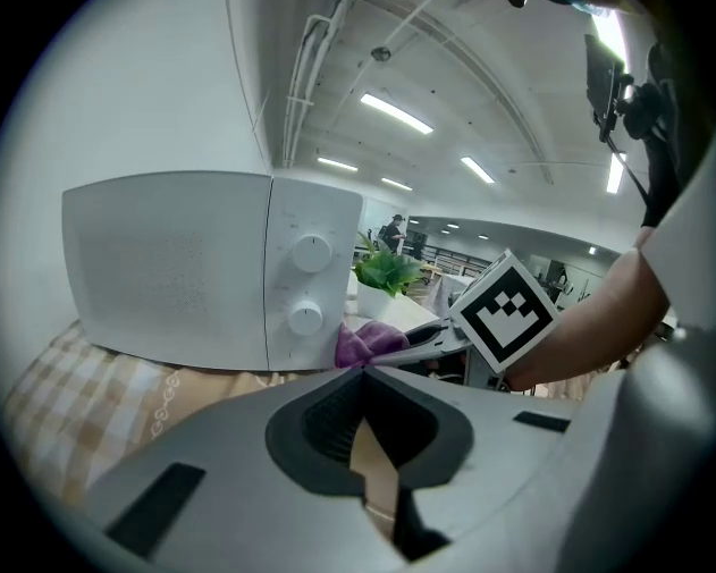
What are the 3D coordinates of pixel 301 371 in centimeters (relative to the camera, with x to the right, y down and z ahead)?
(-8.6, 12.9, 23.7)

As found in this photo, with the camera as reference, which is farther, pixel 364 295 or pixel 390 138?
pixel 390 138

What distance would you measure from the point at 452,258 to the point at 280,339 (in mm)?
5698

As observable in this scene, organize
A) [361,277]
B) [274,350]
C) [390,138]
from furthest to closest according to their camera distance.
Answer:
[390,138] > [361,277] > [274,350]

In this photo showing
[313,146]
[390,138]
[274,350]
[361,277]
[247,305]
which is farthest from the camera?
[313,146]

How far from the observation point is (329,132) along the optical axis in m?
3.508

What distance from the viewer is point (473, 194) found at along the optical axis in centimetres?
424.4

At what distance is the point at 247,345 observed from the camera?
7.45 inches

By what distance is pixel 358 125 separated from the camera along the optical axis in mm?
3120

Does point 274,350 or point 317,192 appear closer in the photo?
point 317,192

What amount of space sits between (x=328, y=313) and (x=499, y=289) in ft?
0.583

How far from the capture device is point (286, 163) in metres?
4.057

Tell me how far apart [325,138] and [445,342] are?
563.6 centimetres

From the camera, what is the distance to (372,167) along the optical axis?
4834mm

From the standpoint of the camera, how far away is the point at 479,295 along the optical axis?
10.9 cm

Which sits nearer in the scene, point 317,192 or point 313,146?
point 317,192

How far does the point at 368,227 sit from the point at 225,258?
19.016 feet

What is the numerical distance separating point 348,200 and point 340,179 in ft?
18.837

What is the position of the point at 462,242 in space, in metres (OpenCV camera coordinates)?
(3.431, -1.450, 5.017)

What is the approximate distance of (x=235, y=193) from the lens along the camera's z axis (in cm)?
12.9

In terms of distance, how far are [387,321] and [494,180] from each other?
4.597 metres

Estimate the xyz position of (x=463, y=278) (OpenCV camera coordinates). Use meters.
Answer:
(0.931, -0.068, 1.370)

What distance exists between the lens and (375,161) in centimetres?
457.9
